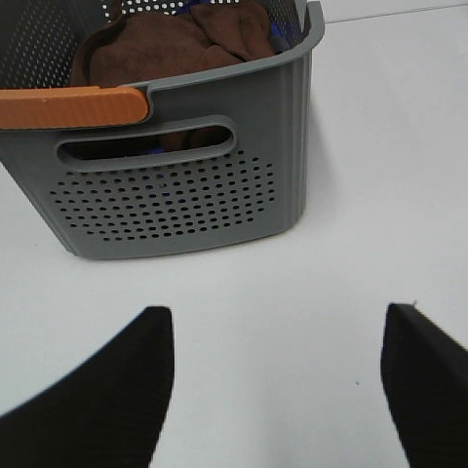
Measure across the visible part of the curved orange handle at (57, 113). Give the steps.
True size ≈ 2.4 cm
Endpoints: (57, 88), (58, 128)
Apparent size = √((58 − 57)² + (128 − 88)²) = 40 px
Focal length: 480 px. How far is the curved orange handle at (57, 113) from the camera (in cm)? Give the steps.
Depth = focal length × true size / apparent size = 480 × 2.4 / 40 = 28.8 cm
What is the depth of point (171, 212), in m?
0.386
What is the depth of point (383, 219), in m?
0.455
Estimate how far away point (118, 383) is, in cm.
8.3
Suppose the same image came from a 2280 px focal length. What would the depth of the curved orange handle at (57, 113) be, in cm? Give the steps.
Depth = focal length × true size / apparent size = 2280 × 2.4 / 40 = 136.8 cm
